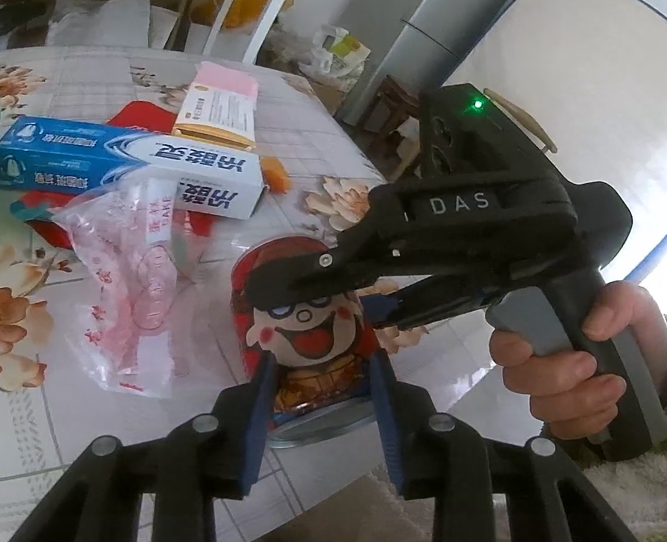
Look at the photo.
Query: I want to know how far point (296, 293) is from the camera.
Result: Around 134 mm.
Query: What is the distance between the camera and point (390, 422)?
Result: Close to 85 mm.
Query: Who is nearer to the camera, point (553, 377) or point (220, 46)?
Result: Should be point (553, 377).
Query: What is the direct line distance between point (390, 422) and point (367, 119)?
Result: Close to 1856 mm.
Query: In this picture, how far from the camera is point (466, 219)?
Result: The depth is 103 mm.
